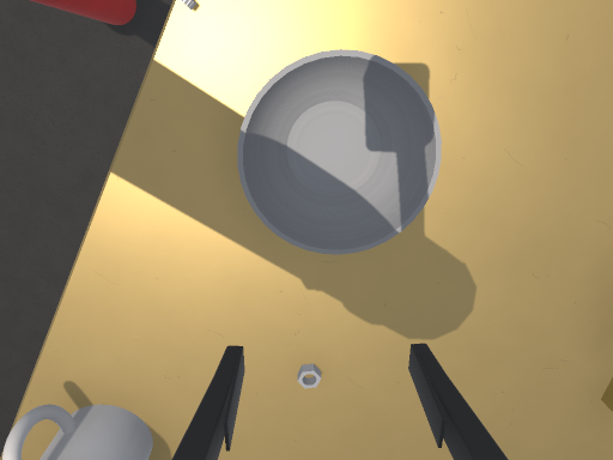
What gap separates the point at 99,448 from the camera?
29.3cm

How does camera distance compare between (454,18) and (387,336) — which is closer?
(454,18)

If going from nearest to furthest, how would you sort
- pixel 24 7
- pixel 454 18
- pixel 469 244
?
pixel 454 18
pixel 469 244
pixel 24 7

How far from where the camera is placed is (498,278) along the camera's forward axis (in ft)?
0.982

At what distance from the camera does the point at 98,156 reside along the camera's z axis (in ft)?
3.232

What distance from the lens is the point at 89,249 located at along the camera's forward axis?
281 millimetres

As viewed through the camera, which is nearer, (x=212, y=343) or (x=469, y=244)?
(x=469, y=244)

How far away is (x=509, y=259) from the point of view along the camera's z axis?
29.4cm

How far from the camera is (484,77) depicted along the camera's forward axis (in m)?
0.250

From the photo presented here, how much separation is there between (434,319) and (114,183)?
0.246m

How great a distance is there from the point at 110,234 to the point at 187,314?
0.257 ft

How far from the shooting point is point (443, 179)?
0.891 feet

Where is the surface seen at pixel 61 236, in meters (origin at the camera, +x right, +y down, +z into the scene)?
(-0.632, 0.017, 1.054)

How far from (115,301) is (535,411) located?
351mm

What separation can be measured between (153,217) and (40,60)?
0.881 meters

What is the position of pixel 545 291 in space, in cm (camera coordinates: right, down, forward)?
(17.8, 4.6, 30.5)

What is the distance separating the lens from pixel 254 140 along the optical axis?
232 millimetres
